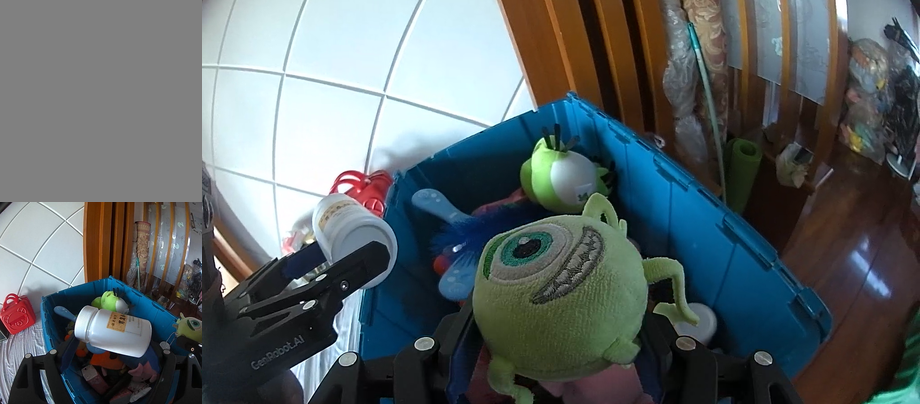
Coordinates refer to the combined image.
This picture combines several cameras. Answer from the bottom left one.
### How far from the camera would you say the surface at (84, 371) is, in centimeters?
Around 28.0 centimeters.

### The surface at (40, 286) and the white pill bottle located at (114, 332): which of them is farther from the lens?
The surface at (40, 286) is the more distant one.

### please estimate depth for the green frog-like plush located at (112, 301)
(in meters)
Close to 0.399 meters.

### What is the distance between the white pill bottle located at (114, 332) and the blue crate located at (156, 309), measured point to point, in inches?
~12.9 inches

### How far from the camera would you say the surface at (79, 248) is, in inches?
Roughly 28.8 inches.

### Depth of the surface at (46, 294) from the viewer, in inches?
Depth: 29.8 inches.

